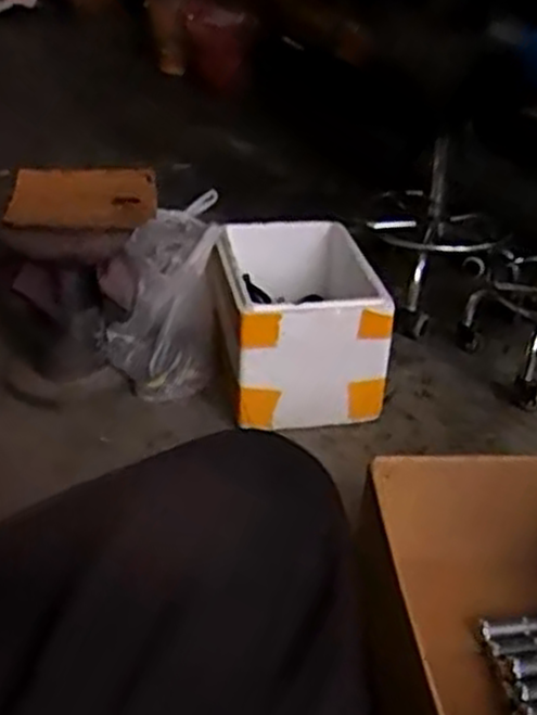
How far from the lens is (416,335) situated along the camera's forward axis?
5.143ft

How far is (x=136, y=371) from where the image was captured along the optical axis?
1386mm

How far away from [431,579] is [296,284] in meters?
0.603

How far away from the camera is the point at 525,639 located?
959 mm

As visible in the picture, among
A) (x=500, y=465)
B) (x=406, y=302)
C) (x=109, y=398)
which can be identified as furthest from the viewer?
(x=406, y=302)

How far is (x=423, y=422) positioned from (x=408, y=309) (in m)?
0.272

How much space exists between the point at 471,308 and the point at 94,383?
709 mm

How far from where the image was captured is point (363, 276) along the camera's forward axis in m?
1.325

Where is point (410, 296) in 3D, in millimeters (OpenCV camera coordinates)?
(261, -112, 1566)

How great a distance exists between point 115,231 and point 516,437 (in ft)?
2.302

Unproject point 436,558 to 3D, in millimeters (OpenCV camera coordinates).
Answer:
(199, 236, 1020)

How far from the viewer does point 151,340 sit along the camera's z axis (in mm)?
1404

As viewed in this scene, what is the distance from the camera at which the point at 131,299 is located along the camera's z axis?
4.353 feet

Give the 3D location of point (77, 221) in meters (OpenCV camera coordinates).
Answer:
(-0.281, -0.200, 1.271)

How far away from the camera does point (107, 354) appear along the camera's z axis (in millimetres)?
1408

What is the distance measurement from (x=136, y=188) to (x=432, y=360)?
601 millimetres

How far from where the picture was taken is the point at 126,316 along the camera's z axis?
4.487 feet

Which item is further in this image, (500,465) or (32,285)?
(32,285)

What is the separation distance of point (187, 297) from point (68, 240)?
220 mm

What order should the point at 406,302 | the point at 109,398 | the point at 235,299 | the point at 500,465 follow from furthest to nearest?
the point at 406,302
the point at 109,398
the point at 235,299
the point at 500,465

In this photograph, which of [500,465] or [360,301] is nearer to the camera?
[500,465]

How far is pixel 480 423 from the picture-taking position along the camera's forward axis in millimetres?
1406
